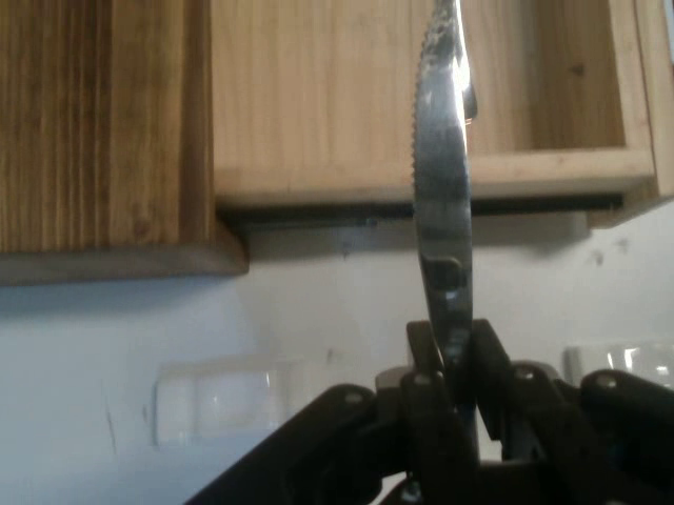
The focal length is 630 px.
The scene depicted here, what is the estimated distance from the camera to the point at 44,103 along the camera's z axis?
328 millimetres

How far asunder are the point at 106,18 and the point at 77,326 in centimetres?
20.7

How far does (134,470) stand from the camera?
418mm

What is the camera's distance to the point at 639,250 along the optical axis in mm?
445

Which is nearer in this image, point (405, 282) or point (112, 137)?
point (112, 137)

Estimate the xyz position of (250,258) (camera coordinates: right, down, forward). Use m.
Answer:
(-0.061, 0.005, 0.443)

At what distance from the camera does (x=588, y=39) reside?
409mm

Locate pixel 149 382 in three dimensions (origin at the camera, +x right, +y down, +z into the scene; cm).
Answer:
(-12.6, 8.8, 42.9)

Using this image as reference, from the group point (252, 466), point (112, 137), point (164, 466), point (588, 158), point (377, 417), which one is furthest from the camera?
point (164, 466)

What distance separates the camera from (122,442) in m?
0.422

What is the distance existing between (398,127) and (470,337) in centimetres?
30.8

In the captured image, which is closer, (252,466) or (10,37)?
(252,466)

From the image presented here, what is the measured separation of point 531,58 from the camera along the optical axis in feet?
1.520

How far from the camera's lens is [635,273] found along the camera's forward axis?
17.42 inches

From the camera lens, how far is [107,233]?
12.63 inches

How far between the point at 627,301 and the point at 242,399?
0.268m

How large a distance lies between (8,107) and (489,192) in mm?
265

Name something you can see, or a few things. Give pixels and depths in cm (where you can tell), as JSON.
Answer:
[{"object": "open drawer", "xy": [358, 105], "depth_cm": 45.6}, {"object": "serrated knife", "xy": [442, 188]}]
